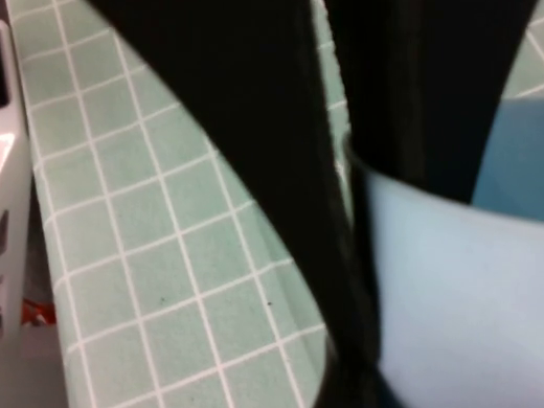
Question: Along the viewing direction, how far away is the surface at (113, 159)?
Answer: about 46.6 cm

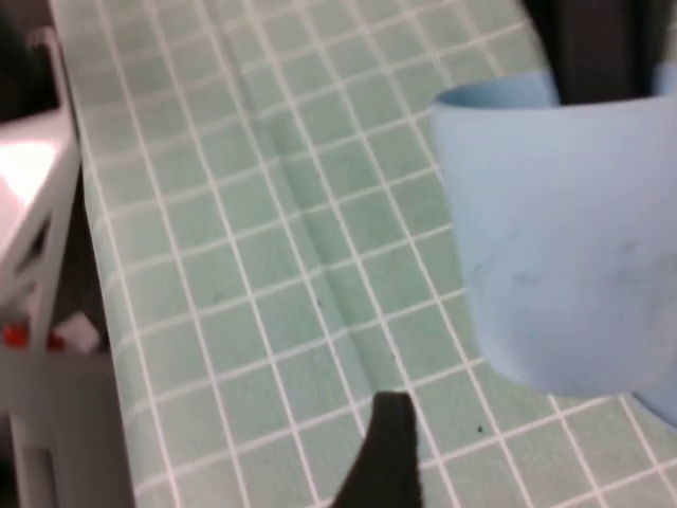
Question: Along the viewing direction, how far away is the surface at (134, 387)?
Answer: about 41.8 cm

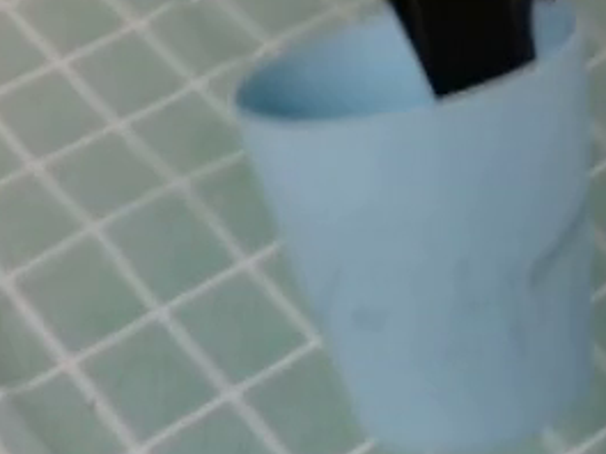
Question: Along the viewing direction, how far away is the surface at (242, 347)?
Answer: about 52.4 cm

